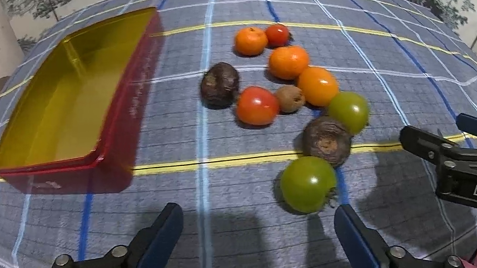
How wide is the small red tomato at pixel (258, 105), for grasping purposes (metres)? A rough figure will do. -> 0.03 m
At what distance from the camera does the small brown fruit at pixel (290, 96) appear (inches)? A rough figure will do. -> 7 in
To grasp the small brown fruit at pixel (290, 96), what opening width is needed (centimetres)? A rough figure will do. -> 2 cm
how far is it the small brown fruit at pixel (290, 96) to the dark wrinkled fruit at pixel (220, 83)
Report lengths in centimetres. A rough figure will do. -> 6 cm
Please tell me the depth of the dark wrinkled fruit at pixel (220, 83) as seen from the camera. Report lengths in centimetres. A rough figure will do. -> 18 cm
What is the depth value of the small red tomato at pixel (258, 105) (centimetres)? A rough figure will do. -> 17 cm
